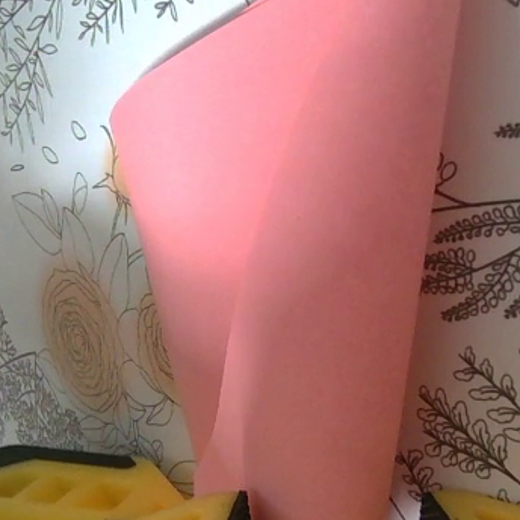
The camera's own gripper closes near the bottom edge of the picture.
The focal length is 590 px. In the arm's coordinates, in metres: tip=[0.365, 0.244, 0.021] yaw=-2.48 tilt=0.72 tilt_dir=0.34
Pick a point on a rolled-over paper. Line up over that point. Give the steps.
Rolled-over paper: pixel (298, 263)
Spot straight below the gripper: (360, 500)
Offset right in the image ≈ -0.010 m
Offset up in the image ≈ 0.039 m
Image right, in the arm's axes = (cos(yaw), sin(yaw)) = (cos(-2.48), sin(-2.48)) = (-0.789, -0.614)
Image up, in the arm's axes = (-sin(yaw), cos(yaw)) = (0.614, -0.789)
Move = offset right × image right + offset up × image up = -0.010 × (-0.789, -0.614) + 0.039 × (0.614, -0.789) = (0.032, -0.025) m
Goal = tip + move = (0.365, 0.244) + (0.032, -0.025) = (0.397, 0.219) m
Distance to move = √(0.032² + (-0.025)²) = 0.041 m
Already lined up (within 0.02 m)? 0.041 ≥ 0.02, so no
